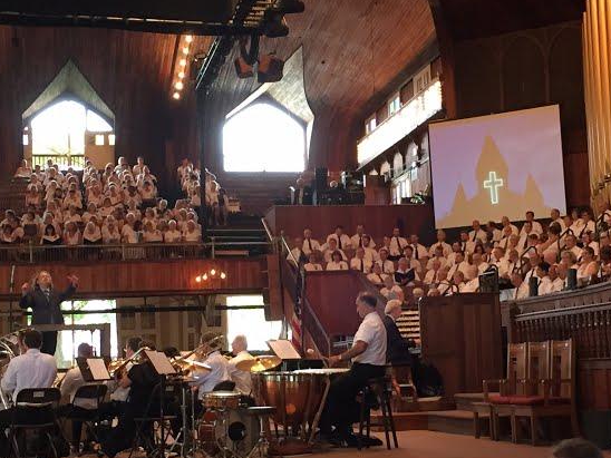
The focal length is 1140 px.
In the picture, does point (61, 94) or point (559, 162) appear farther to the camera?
point (61, 94)

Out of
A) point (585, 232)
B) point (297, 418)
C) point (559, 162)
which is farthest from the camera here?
point (559, 162)

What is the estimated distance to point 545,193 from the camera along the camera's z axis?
20.3 meters

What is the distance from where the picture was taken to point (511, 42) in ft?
69.6

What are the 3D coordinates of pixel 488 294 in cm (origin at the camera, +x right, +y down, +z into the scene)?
(206, 74, 1280)

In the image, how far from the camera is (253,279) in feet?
69.6

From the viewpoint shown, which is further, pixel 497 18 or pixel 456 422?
pixel 497 18

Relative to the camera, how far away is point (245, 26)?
1504 centimetres

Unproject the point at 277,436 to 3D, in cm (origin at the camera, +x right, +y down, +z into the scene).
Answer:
(-26, 189, 1041)

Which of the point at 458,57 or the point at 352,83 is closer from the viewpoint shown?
the point at 458,57

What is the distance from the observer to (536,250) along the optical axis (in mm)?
16192

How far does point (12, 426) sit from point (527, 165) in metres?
12.6

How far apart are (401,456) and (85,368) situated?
120 inches

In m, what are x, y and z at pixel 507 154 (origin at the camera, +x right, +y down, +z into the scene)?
(3.70, -1.37, 20.79)

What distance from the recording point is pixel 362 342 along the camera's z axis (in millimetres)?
10115

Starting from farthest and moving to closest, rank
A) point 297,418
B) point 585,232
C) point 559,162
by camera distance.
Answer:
point 559,162, point 585,232, point 297,418

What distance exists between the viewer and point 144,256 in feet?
69.5

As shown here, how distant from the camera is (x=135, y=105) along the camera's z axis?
3038 centimetres

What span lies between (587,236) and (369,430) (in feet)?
18.4

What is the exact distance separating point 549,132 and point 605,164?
3161 mm

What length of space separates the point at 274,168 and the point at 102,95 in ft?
16.9

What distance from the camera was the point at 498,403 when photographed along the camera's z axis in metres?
10.4

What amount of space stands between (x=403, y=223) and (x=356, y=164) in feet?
27.5
